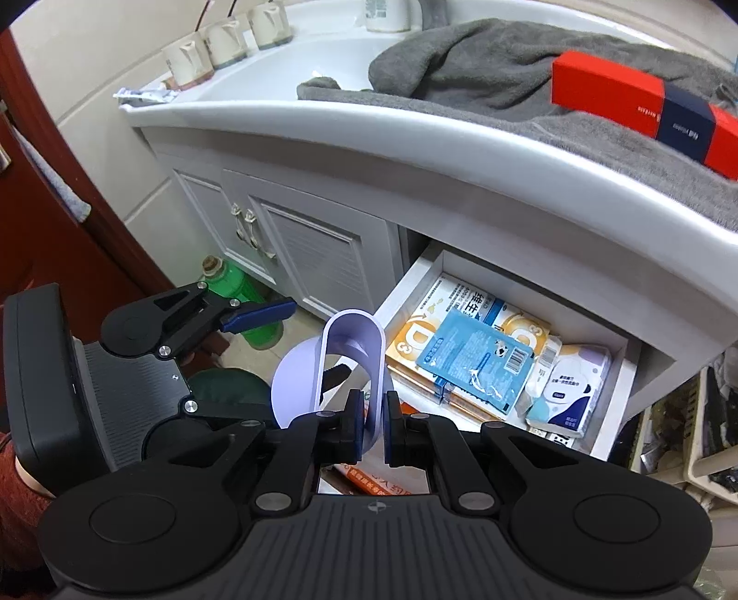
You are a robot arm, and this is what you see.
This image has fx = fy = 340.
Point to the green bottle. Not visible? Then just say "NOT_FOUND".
(225, 279)
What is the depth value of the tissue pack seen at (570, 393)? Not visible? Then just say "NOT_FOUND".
26.4 centimetres.
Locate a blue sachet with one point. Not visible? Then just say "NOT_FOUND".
(475, 365)
